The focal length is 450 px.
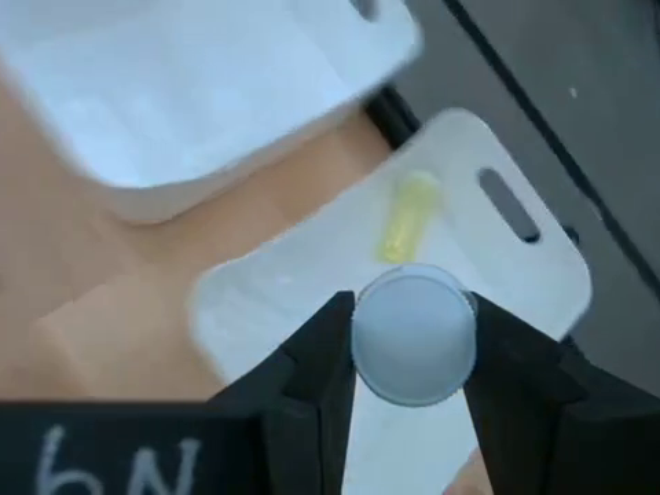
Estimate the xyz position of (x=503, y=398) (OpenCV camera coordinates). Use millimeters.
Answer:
(29, 25, 72)

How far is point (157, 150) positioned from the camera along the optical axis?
275 millimetres

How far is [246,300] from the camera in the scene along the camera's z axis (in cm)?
26.5

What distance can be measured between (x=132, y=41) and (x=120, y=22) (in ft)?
0.05

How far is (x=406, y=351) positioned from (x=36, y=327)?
0.716 ft

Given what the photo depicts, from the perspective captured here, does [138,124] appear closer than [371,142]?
Yes

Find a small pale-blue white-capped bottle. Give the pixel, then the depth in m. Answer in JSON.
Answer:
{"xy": [414, 338], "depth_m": 0.092}

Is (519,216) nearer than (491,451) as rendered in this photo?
No

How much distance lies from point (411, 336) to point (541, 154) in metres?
1.67

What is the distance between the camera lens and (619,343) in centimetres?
142.3

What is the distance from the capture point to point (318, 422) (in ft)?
0.21

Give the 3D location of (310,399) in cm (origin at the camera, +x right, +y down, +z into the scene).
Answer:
(-0.3, 2.1, 6.2)

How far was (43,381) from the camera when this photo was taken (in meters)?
0.23

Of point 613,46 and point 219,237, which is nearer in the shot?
point 219,237

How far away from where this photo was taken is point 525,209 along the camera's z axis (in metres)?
0.27

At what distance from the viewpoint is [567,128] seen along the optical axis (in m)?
1.65

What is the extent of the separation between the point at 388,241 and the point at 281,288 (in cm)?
7.8

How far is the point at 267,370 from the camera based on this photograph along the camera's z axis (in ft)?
0.23
